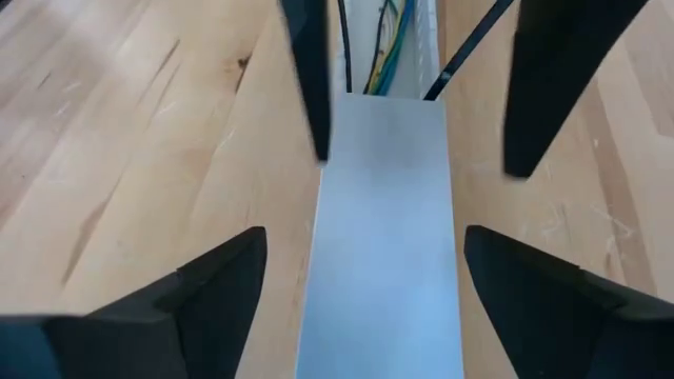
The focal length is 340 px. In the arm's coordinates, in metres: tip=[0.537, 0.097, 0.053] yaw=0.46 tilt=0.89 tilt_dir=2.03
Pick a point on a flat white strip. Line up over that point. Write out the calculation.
Flat white strip: at (381, 212)
Spot straight below the gripper: (369, 252)
Offset right in the picture ≈ 0.005 m
Offset up in the picture ≈ 0.015 m
Picture right, in the arm's axes = (cos(yaw), sin(yaw)) = (cos(0.46), sin(0.46)) = (0.896, 0.444)
Picture up, in the arm's axes = (-sin(yaw), cos(yaw)) = (-0.444, 0.896)
Move = offset right * picture right + offset up * picture up = 0.005 * (0.896, 0.444) + 0.015 * (-0.444, 0.896) = (-0.002, 0.016) m
New position = tip + move = (0.537, 0.097) + (-0.002, 0.016) = (0.535, 0.113) m
Length of the move = sqrt((-0.002)^2 + 0.016^2) = 0.016 m
Already lined up (within 0.02 m)? 0.016 < 0.02, so yes
